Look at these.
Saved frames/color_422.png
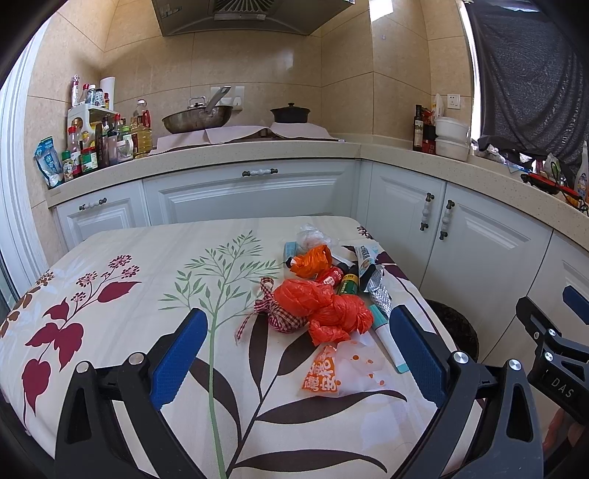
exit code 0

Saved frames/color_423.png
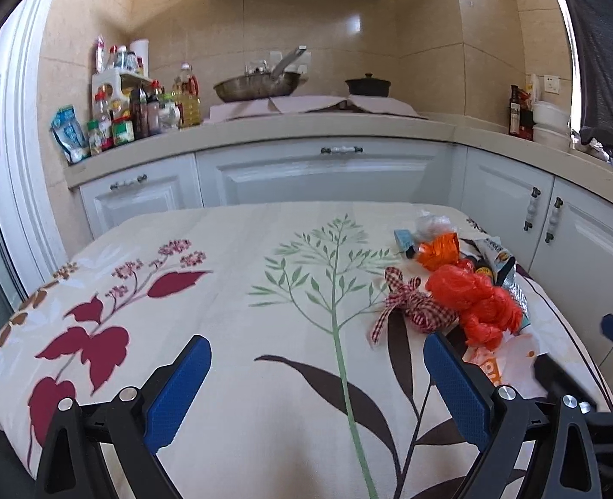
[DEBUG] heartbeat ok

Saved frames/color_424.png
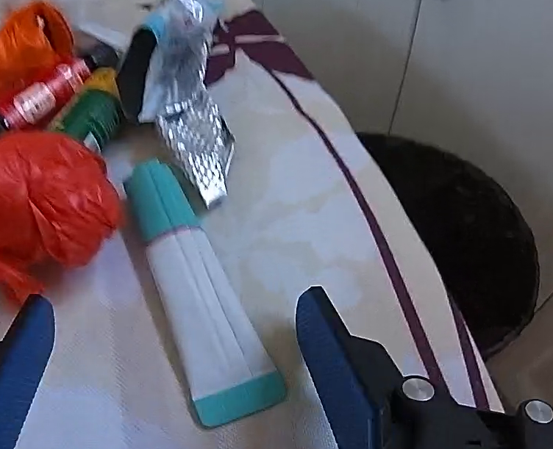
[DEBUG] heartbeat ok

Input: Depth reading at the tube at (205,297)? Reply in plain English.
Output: The tube at (205,297) sits about 12.8 centimeters away.
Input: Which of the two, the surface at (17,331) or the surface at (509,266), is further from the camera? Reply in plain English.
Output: The surface at (509,266) is deeper.
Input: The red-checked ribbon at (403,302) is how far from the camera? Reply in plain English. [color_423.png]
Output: Maybe 21.8 centimeters.
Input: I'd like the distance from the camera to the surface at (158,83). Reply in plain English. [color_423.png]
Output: Roughly 75.7 centimeters from the viewpoint.
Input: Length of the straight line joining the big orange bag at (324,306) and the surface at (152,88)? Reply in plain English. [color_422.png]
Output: 134.5 centimeters
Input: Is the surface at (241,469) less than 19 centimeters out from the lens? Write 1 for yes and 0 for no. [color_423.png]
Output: 1
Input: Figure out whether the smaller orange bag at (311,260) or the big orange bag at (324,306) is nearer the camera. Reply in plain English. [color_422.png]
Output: The big orange bag is closest.
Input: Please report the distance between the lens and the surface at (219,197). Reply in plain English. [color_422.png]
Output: The surface at (219,197) sits about 69.3 centimeters away.
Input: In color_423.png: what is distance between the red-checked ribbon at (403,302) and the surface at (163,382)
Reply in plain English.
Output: Around 19.8 centimeters.
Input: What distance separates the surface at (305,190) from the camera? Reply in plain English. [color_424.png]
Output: It's roughly 16.4 centimeters from the lens.
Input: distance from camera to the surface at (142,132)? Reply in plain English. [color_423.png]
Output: 60.7 centimeters or so.
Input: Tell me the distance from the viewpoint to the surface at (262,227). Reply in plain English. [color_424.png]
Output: It's roughly 15.2 centimeters from the lens.
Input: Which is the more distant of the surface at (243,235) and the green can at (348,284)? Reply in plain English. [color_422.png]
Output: That would be the surface at (243,235).
